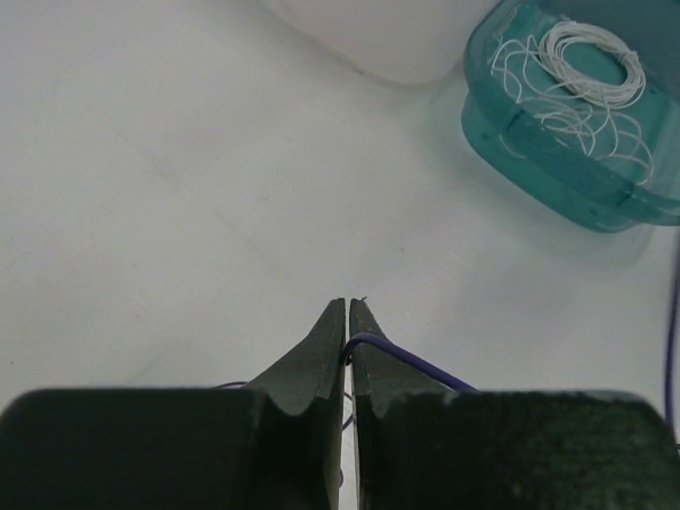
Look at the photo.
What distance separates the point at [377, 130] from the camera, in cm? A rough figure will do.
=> 42 cm
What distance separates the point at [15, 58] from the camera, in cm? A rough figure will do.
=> 38 cm
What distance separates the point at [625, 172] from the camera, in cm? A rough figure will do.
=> 46 cm
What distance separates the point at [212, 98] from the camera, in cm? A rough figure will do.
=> 40 cm
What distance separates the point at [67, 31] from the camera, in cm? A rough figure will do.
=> 41 cm
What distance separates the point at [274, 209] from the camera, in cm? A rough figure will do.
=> 36 cm
